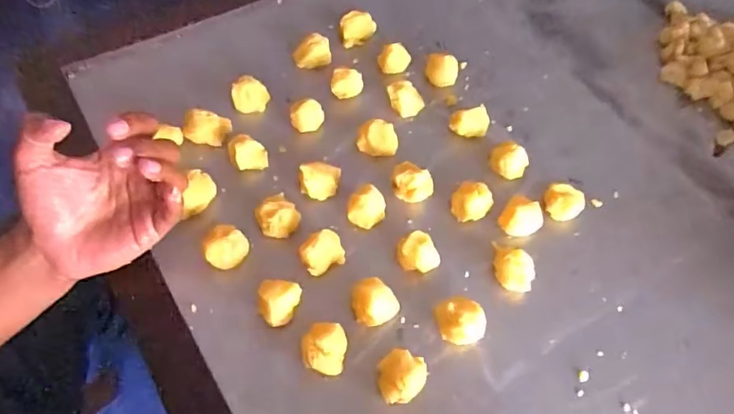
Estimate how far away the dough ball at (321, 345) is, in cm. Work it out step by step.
Opposite edges: (324, 322), (325, 375)
True size ≈ 3.7 cm
Apparent size = √((325 − 324)² + (375 − 322)²) = 53 px
Focal length ≈ 520 px
Distance = focal length × true size ÷ apparent size = 520 × 3.7 ÷ 53 = 36.3 cm
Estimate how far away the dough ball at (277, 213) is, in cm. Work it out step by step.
Opposite edges: (262, 201), (293, 232)
True size ≈ 3.6 cm
Apparent size = √((293 − 262)² + (232 − 201)²) = 44 px
Distance = focal length × true size ÷ apparent size = 520 × 3.6 ÷ 44 = 42.5 cm
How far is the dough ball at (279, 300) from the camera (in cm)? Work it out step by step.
Opposite edges: (279, 279), (279, 326)
True size ≈ 3.4 cm
Apparent size = 326 − 279 = 47 px
Distance = focal length × true size ÷ apparent size = 520 × 3.4 ÷ 47 = 37.6 cm
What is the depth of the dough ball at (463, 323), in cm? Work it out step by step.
Opposite edges: (435, 320), (486, 320)
True size ≈ 3.8 cm
Apparent size = 486 − 435 = 51 px
Distance = focal length × true size ÷ apparent size = 520 × 3.8 ÷ 51 = 38.7 cm
